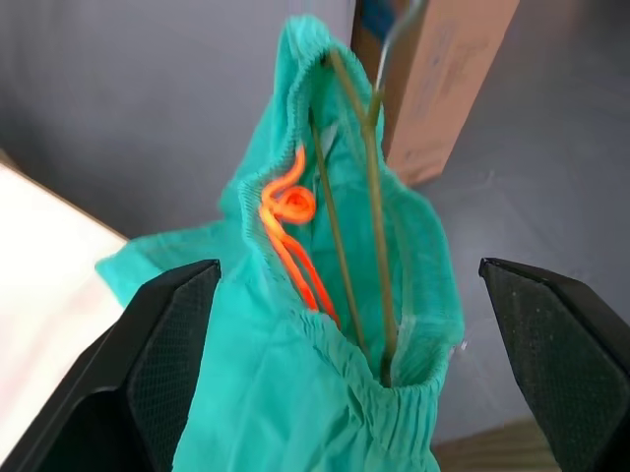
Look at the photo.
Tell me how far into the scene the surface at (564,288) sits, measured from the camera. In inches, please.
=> 3.1
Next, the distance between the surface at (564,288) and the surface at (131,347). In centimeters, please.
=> 8.3
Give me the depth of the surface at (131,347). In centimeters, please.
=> 6.5
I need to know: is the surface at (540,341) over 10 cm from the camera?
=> no
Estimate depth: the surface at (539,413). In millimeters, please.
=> 78
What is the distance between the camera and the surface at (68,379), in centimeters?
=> 6.1
